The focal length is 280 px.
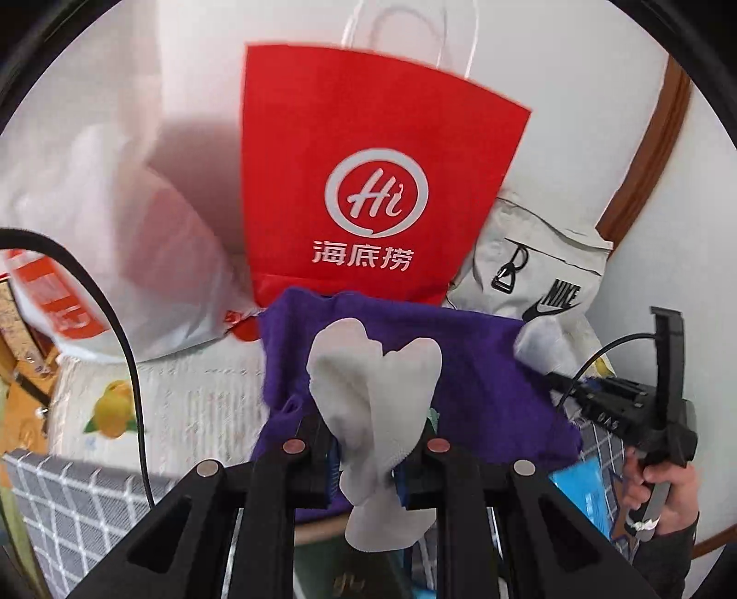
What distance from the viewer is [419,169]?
0.198m

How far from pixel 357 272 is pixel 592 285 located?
40.1 centimetres

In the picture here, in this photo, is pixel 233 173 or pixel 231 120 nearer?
pixel 231 120

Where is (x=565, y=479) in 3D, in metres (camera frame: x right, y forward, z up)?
(0.198, 0.191, -0.157)

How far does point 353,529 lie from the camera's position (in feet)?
0.317

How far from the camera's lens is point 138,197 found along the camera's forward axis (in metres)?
0.126

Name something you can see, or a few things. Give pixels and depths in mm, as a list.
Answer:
- white sock [373,406]: 78 mm
- purple cloth [461,364]: 315 mm

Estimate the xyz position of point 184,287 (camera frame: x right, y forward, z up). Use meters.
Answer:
(-0.151, 0.203, 0.027)

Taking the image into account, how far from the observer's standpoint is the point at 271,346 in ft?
0.826

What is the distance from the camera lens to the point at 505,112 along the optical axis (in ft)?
0.519

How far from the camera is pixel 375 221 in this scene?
9.27 inches

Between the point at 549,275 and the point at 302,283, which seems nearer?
the point at 302,283

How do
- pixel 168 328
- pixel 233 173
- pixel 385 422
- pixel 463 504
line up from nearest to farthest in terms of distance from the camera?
pixel 463 504 → pixel 385 422 → pixel 168 328 → pixel 233 173

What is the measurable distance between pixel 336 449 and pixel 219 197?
329 mm

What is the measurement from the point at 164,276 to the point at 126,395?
14.5 cm

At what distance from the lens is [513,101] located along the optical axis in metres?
0.149

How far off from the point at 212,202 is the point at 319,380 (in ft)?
1.036

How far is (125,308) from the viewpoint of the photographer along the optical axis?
154 millimetres
